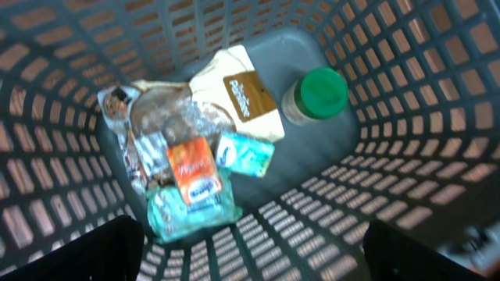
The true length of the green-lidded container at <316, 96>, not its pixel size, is 0.094 m.
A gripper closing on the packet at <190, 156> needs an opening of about 0.053 m.
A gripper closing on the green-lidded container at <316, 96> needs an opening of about 0.061 m.
